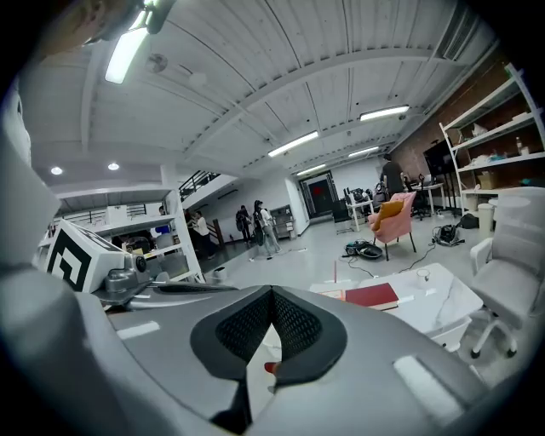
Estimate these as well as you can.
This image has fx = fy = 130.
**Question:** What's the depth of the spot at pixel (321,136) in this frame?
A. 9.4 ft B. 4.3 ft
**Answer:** A.

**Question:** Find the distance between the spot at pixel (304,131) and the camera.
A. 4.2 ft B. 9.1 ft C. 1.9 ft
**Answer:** B.

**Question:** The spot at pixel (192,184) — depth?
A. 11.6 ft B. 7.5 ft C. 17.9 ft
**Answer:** C.

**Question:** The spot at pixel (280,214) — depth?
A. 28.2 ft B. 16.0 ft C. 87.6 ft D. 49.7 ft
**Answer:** B.

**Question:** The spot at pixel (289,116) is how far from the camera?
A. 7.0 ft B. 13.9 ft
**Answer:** A.

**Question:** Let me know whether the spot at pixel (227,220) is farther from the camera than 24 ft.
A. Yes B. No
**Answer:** B.

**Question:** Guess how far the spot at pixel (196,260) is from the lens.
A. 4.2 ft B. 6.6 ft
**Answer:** B.

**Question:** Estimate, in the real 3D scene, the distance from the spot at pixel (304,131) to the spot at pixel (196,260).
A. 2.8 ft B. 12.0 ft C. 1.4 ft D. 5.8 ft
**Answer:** B.

